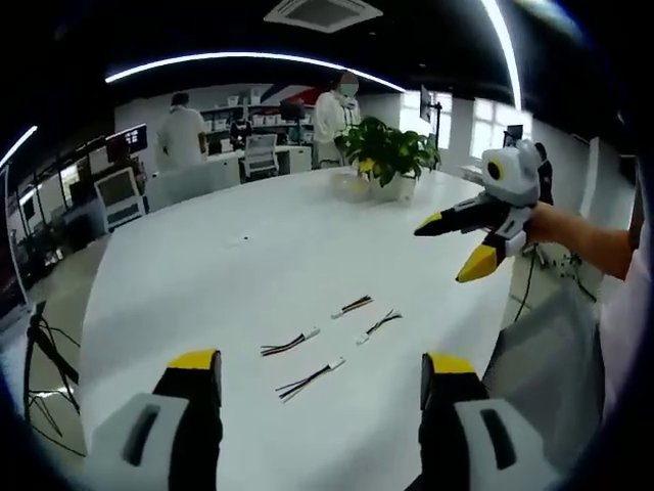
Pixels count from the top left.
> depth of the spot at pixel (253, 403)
20.6 cm
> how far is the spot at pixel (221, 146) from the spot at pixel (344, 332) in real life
553.9 cm
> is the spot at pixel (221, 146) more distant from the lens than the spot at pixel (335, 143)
Yes
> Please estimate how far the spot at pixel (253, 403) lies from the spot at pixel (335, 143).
158.2 cm
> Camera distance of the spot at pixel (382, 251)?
50.0 cm
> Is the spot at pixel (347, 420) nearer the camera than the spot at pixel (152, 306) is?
Yes
